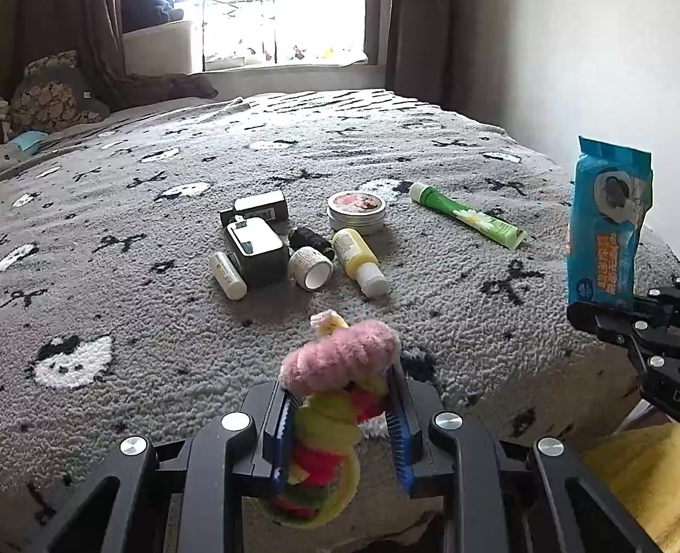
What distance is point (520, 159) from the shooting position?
636 mm

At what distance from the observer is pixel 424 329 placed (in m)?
0.261

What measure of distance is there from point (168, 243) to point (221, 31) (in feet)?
5.800

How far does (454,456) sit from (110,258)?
0.419 m

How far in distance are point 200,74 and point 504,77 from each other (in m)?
1.545

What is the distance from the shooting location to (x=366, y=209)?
1.232ft

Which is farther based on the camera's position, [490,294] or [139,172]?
[139,172]

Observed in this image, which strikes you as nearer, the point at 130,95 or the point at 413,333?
the point at 413,333

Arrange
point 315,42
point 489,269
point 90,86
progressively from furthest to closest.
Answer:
1. point 315,42
2. point 90,86
3. point 489,269

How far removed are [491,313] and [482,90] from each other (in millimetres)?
1789

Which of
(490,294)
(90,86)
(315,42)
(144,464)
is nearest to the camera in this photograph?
(144,464)

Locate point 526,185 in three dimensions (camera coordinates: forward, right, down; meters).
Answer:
(0.527, 0.330, -0.161)

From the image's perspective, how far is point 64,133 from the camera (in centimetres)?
105.7

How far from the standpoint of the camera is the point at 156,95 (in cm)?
130.3

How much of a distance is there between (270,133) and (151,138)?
14.46 inches

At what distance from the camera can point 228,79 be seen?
1.456 metres

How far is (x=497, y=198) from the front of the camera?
0.477 meters

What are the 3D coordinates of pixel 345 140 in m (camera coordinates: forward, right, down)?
(0.675, 0.011, -0.283)

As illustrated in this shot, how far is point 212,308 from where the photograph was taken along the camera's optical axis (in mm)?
281

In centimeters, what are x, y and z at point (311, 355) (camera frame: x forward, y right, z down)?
(9.2, -0.8, 2.2)

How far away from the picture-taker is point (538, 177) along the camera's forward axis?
1.837 ft

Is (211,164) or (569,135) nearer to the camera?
(211,164)
